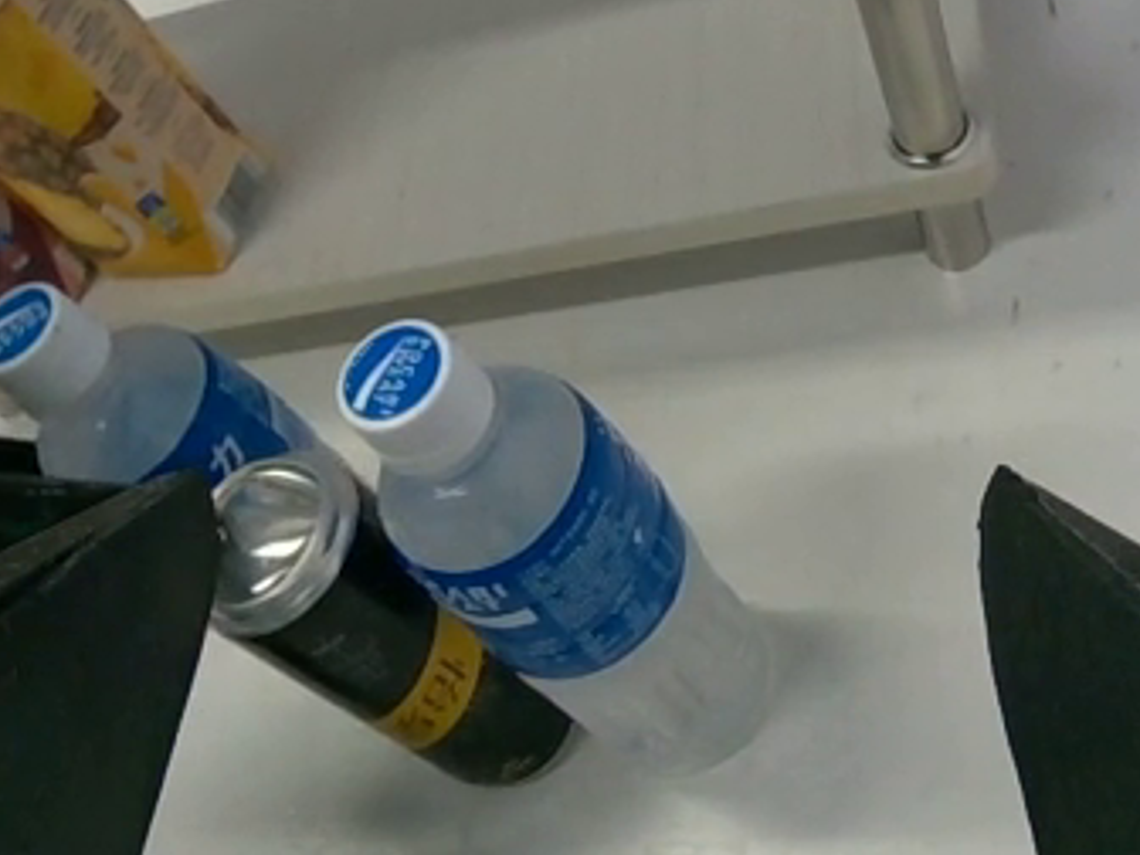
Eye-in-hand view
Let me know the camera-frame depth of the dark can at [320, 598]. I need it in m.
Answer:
About 0.348 m.
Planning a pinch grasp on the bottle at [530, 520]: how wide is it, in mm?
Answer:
About 60 mm, judging by the image.
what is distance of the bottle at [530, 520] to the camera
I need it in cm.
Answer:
I'd estimate 31.7 cm.
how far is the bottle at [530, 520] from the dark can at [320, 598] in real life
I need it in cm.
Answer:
That's roughly 7.0 cm.
